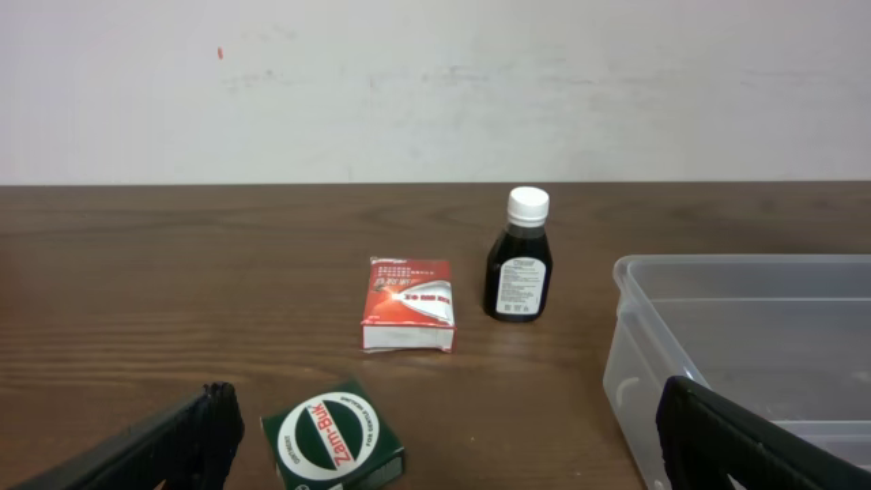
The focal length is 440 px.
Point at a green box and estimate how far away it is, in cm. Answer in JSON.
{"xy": [334, 443], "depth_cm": 24.2}
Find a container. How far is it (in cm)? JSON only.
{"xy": [745, 321], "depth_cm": 29.6}
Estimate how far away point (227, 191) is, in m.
0.572
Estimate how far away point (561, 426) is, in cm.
28.6
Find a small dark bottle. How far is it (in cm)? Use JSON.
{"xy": [519, 259], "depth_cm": 34.1}
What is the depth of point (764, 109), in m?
0.601
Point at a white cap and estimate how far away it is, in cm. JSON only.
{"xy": [527, 199], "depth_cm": 32.5}
